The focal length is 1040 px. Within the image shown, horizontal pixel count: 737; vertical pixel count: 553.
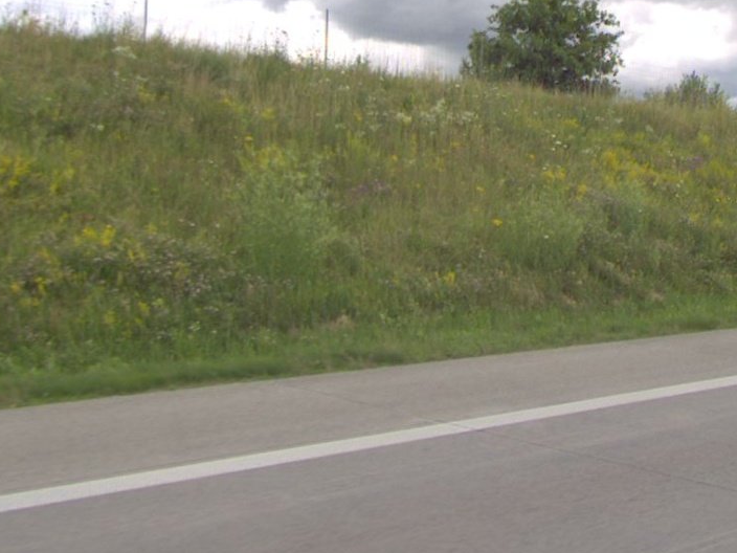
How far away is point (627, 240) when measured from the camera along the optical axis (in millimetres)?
19415

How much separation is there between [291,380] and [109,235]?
212 inches

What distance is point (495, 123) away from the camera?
24.2 metres

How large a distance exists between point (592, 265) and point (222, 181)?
22.6 feet

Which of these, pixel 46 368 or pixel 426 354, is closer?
pixel 46 368

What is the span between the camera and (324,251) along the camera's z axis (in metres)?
16.0

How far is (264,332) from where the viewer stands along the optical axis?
1315cm

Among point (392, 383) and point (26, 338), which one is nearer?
point (392, 383)

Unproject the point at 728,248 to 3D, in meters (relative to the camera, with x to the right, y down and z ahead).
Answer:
(7.81, -0.58, 22.06)

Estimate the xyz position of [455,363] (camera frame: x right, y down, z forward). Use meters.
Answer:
(0.89, 0.84, 10.48)

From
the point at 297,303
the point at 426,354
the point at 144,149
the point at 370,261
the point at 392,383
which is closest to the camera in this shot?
the point at 392,383

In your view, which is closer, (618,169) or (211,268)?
(211,268)

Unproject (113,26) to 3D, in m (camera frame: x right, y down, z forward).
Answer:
(-5.25, -5.00, 21.75)

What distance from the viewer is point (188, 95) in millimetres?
19684

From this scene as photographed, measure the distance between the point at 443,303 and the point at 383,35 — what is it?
12.1 metres

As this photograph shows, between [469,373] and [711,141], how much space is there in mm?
23006

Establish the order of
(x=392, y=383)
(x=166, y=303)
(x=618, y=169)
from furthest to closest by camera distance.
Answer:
(x=618, y=169) > (x=166, y=303) > (x=392, y=383)

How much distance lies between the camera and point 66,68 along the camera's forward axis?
19623mm

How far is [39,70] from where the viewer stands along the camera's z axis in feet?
63.2

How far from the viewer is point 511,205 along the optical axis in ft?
60.1

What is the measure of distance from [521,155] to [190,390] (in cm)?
1561

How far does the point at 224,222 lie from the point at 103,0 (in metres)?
7.16

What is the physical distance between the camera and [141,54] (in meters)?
21.6
